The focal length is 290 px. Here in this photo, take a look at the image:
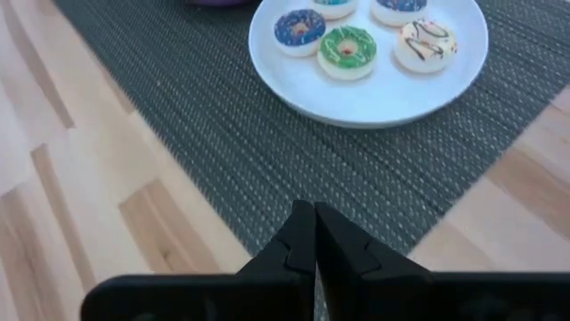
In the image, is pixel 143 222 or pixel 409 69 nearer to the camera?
pixel 143 222

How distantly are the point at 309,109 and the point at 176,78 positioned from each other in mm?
142

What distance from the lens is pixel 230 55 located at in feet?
0.923

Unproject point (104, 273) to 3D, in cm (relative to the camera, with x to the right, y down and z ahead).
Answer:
(-12.8, 7.6, 20.3)

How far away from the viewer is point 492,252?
0.596 feet

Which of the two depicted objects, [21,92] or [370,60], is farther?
[21,92]

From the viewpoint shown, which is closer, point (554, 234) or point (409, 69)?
point (554, 234)

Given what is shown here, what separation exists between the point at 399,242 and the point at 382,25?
0.198m

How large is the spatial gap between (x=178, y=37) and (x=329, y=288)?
0.990 feet

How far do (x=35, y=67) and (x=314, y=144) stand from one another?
31.4 centimetres

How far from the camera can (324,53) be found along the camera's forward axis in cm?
24.1

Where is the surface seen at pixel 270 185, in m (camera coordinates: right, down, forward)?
(-0.012, 0.016, 0.219)

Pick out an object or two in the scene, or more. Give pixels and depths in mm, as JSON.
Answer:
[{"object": "pale wooden table", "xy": [72, 178], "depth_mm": 241}, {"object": "dark woven mat", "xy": [223, 134], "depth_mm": 243}]

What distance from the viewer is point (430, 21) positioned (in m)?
0.244

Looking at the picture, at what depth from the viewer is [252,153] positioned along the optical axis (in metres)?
0.232

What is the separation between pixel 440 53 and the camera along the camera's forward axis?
0.227m

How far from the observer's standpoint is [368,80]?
246 millimetres

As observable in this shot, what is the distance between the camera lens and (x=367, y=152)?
222 mm
